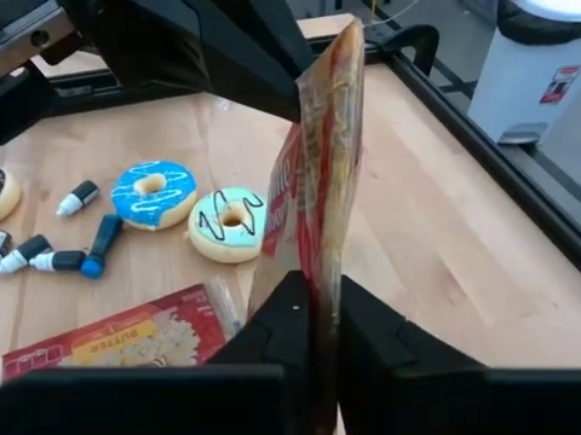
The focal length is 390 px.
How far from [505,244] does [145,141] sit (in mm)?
418

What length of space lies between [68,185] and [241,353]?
1.452 feet

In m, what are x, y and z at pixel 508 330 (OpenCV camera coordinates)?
(0.180, 0.094, 0.327)

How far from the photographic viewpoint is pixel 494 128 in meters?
1.724

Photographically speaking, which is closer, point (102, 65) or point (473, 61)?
point (102, 65)

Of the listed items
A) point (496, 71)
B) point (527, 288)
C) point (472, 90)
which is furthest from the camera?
point (472, 90)

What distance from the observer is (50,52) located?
13.3 cm

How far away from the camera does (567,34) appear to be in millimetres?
1366

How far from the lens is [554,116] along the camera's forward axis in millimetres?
1690

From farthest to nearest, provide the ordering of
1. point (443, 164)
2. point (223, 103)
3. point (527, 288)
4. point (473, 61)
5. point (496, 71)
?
point (473, 61), point (496, 71), point (223, 103), point (443, 164), point (527, 288)

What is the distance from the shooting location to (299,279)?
9.9 cm

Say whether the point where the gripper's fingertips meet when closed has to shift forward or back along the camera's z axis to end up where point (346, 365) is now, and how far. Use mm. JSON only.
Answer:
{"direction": "back", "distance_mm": 29}

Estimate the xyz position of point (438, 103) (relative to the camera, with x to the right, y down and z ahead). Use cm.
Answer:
(19.4, -15.0, 51.9)

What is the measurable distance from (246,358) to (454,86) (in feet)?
7.746

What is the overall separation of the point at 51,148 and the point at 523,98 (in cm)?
170.4

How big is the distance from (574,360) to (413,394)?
343 millimetres

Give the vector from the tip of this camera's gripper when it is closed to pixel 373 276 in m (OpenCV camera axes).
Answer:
(0.069, 0.034, 0.250)

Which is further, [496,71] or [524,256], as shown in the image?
[496,71]

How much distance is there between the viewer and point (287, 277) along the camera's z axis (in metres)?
0.102

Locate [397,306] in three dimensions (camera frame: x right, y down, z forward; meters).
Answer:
(0.092, 0.077, 0.339)

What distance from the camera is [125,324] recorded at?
0.309 meters

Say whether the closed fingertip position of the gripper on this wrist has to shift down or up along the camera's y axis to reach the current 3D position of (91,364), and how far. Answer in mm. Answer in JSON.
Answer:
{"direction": "down", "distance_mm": 92}

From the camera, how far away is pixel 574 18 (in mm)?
1318

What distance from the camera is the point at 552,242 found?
387 mm

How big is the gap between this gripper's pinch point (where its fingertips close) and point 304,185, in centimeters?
2.8

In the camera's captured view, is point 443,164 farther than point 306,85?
Yes

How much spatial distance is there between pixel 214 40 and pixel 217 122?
40.4 centimetres
